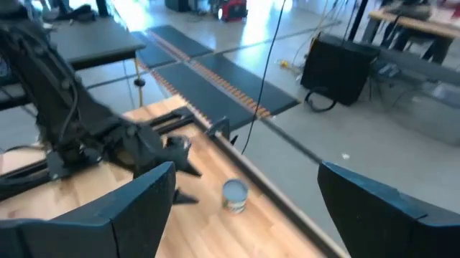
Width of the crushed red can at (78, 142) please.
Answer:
Not in this picture.
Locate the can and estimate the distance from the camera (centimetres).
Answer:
(235, 195), 54 cm
